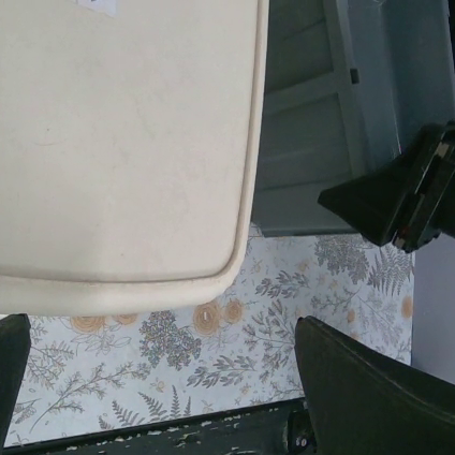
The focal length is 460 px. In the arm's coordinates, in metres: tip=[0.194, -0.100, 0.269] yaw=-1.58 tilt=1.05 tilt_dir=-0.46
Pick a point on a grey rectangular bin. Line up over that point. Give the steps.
Grey rectangular bin: at (333, 69)
Spot straight below the gripper: (67, 306)
Offset right in the picture ≈ 0.256 m
Offset up in the picture ≈ 0.190 m
Picture right, in the arm's axes = (cos(yaw), sin(yaw)) = (cos(-1.58), sin(-1.58)) = (-0.009, -1.000)
Picture up, in the arm's axes = (-sin(yaw), cos(yaw)) = (1.000, -0.009)
Move = offset right × picture right + offset up × picture up = 0.256 × (-0.009, -1.000) + 0.190 × (1.000, -0.009) = (0.188, -0.258) m
Target = tip + move = (0.194, -0.100) + (0.188, -0.258) = (0.382, -0.358) m
Distance to move = √(0.188² + (-0.258)²) = 0.319 m
Already lined up (within 0.02 m)? 0.319 ≥ 0.02, so no
